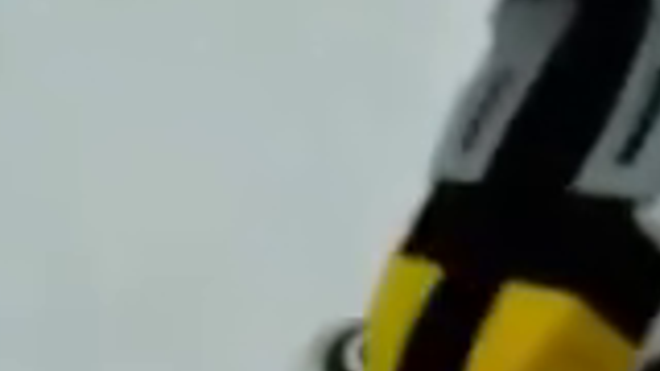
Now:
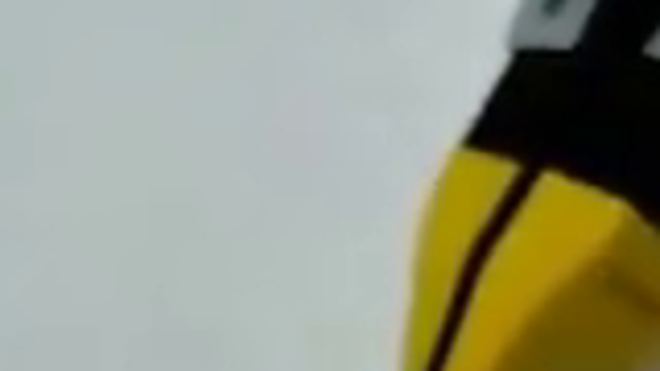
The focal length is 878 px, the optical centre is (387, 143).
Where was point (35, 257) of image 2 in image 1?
[131, 212]
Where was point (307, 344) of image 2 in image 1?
[324, 271]
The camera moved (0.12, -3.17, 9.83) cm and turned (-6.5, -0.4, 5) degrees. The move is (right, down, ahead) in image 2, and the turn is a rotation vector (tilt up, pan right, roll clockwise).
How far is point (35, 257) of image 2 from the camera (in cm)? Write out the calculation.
In image 1: (131, 212)
Lens distortion: too large to triangulate
Depth ≈ 21.1 cm
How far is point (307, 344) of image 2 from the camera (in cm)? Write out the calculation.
In image 1: (324, 271)
Lens distortion: small
Without the rotation = (324, 271) rotated by (6.5, 0.4, -5) degrees = (338, 175)
Shift in y = 175 − 344 = -169 px
Pixels from centre = 175 − 143 = 32 px
Depth = (focal length × move down − pixels from centre × move ahead) ÷ shift = (878 × (-3.17) − 32 × 9.83) ÷ (-169) = (-2783.26 − 314.56) ÷ (-169) = -3097.82 ÷ (-169) = 18.3 cm
